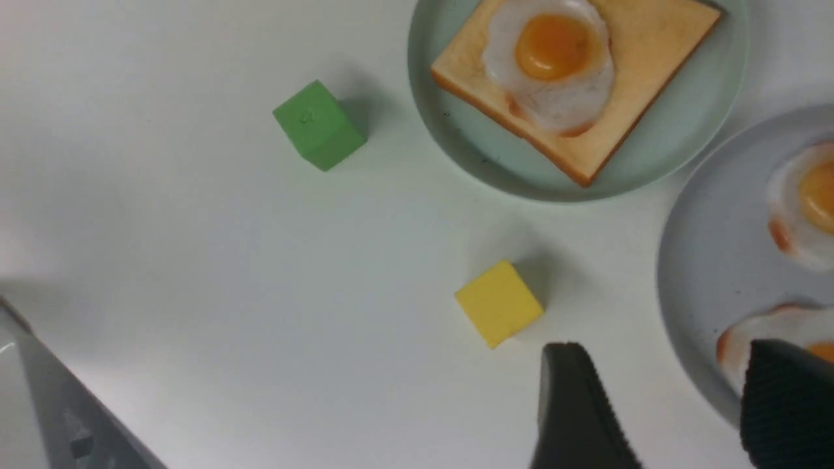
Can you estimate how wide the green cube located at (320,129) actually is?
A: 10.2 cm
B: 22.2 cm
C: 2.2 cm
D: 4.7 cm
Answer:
D: 4.7 cm
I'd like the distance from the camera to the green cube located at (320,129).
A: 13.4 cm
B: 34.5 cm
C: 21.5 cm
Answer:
B: 34.5 cm
